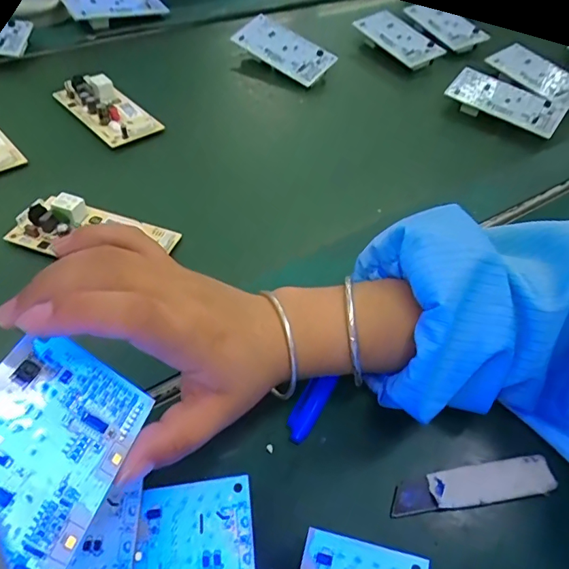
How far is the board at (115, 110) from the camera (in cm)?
44.5
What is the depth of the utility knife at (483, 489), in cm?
25.8
